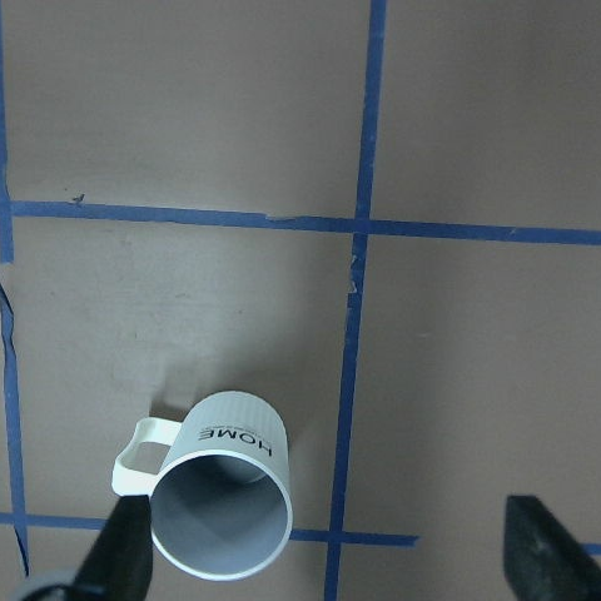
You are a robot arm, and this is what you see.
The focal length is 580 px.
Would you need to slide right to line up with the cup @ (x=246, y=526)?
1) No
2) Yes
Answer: 1) No
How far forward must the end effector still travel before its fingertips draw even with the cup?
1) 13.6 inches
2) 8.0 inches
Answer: 2) 8.0 inches
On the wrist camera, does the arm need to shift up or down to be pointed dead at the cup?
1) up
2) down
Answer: 2) down
